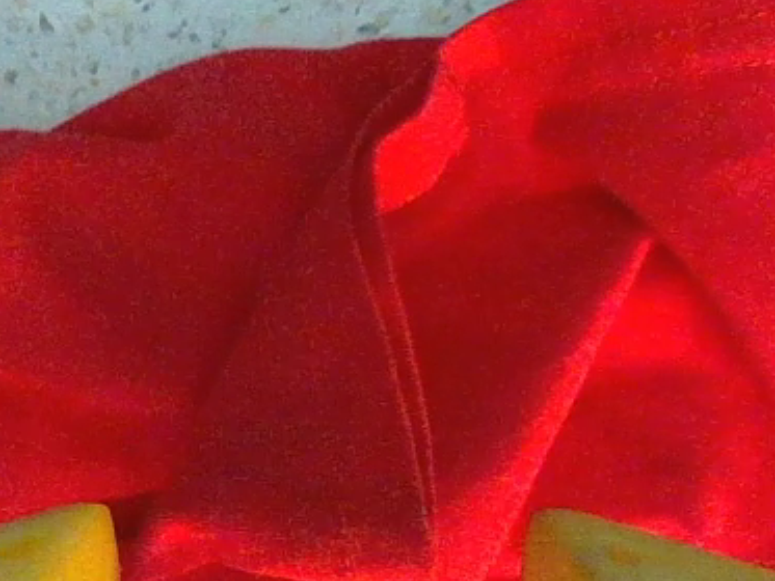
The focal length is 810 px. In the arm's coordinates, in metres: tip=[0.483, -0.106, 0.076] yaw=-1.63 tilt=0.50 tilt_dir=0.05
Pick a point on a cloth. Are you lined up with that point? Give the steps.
Cloth: at (611, 252)
Going straight down, the gripper lands at: (325, 503)
Offset right in the image ≈ 0.047 m
Offset up in the image ≈ 0.036 m
Image right, in the arm's axes = (cos(yaw), sin(yaw)) = (cos(-1.63), sin(-1.63)) = (-0.059, -0.998)
Image up, in the arm's axes = (-sin(yaw), cos(yaw)) = (0.998, -0.059)
Move = offset right * image right + offset up * image up = 0.047 * (-0.059, -0.998) + 0.036 * (0.998, -0.059) = (0.033, -0.049) m
New position = tip + move = (0.483, -0.106) + (0.033, -0.049) = (0.516, -0.155) m
Length of the move = sqrt(0.033^2 + (-0.049)^2) = 0.059 m
Lined up (within 0.02 m)? 0.059 >= 0.02, so no
